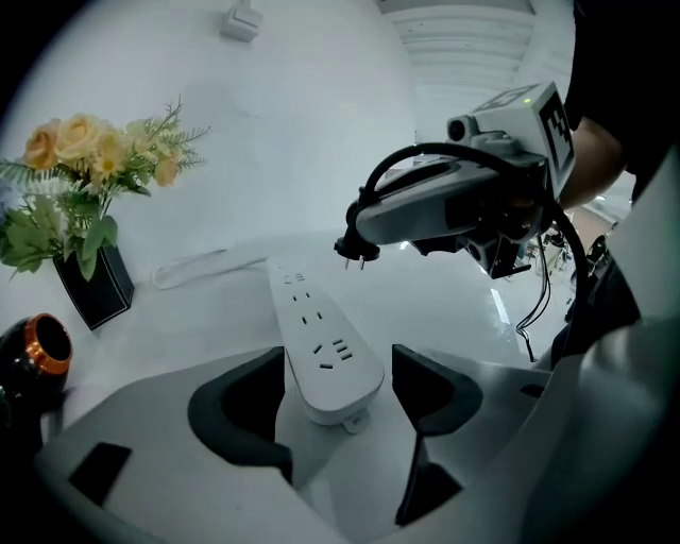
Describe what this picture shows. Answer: A gripper's jaws are on either side of a white power strip on a white table, while another gripper holds a black plug above it, with a pot of flowers to the left.
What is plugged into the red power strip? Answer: The power strip is white, not red, and nothing is plugged into its visible sockets.
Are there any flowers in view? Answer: Yes, there are flowers on the left side.
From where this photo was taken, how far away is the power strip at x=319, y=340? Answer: 4.1 inches
